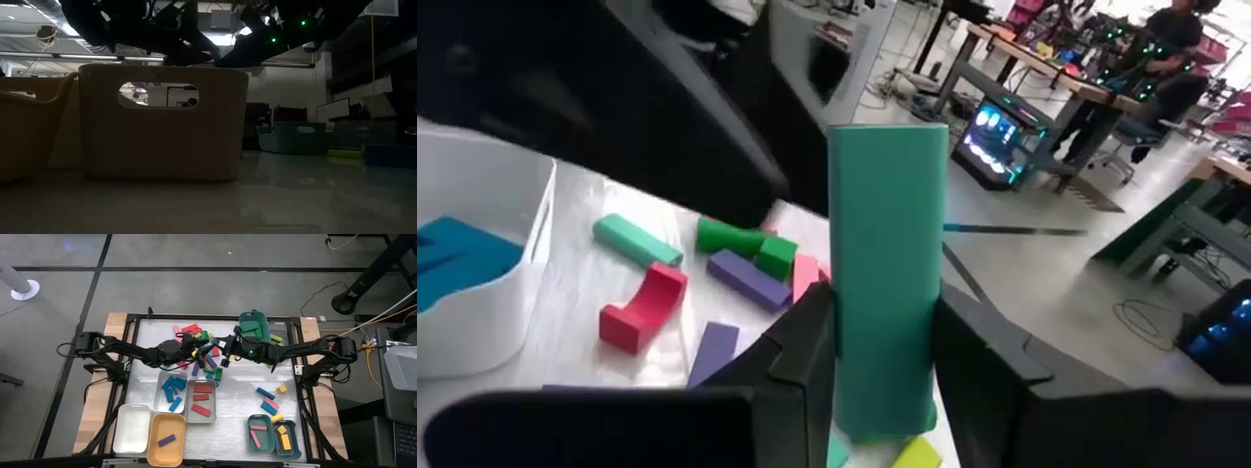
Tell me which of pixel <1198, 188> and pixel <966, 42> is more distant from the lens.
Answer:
pixel <966, 42>
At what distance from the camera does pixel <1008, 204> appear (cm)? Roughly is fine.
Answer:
295 centimeters
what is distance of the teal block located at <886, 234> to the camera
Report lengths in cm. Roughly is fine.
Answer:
9 centimeters
